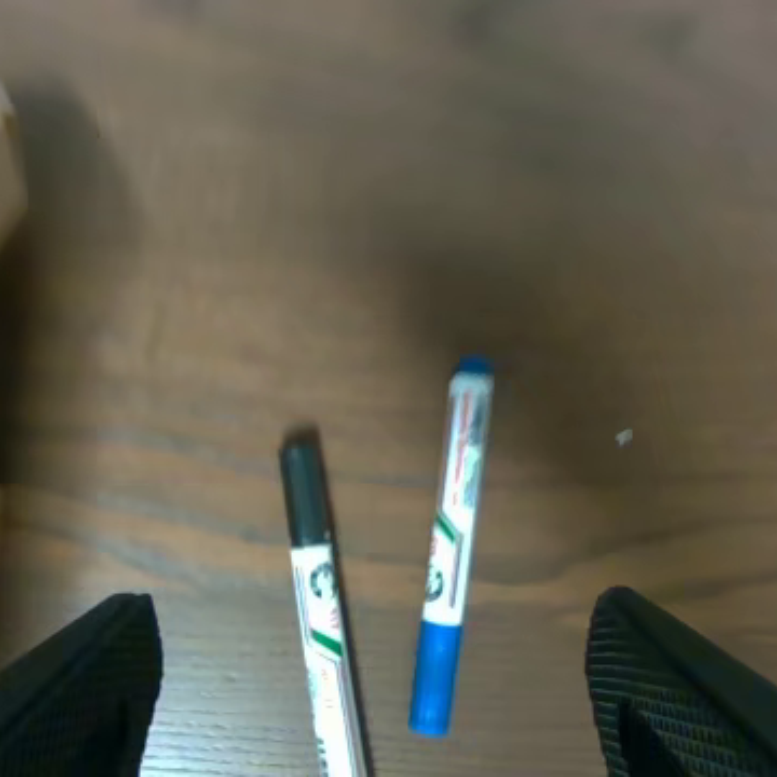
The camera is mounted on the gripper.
Do we move right or left to line up with the pen at pixel x=337, y=726?
A) right
B) left
B)

Are you pointing at the blue-capped marker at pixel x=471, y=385 closely enough that the miss is under 4 centimetres?
A) No
B) Yes
A)

What's the distance between the gripper's fingertips and the black cap?
A) 25 centimetres
B) 37 centimetres
C) 56 centimetres
D) 16 centimetres
D)

depth of the blue-capped marker
A) 27 centimetres
B) 17 centimetres
C) 7 centimetres
D) 11 centimetres
A)

